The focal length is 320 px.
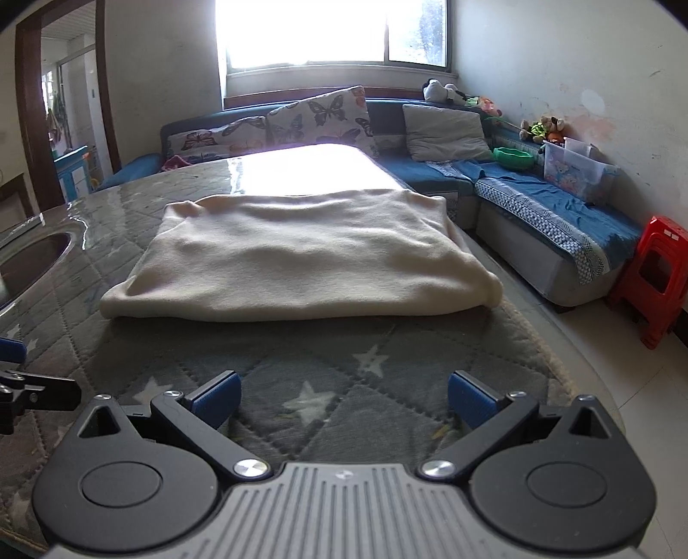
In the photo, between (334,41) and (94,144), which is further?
(94,144)

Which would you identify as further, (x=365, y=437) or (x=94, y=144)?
(x=94, y=144)

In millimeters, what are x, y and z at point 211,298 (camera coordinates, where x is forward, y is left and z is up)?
(173, 76, 1)

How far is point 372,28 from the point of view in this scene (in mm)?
2023

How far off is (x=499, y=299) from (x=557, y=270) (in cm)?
119.2

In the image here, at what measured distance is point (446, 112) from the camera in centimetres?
176.7

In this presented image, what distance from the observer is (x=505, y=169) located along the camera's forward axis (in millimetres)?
1599

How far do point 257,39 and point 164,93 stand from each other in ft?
3.40

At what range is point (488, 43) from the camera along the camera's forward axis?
1748 mm

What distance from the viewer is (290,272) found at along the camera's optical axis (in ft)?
0.62

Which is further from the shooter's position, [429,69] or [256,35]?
[429,69]

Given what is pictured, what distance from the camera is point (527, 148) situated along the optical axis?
1.62 metres

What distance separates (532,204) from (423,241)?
1296 millimetres

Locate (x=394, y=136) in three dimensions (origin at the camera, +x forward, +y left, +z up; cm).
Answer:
(185.9, -32.0, 105.0)

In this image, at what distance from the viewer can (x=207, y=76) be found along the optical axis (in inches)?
58.75

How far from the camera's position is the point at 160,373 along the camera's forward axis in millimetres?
149

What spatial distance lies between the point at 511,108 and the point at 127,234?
2555 millimetres

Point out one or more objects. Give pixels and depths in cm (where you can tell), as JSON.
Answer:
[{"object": "red stool", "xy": [658, 275]}, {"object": "cream garment", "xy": [297, 257], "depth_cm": 19.8}]
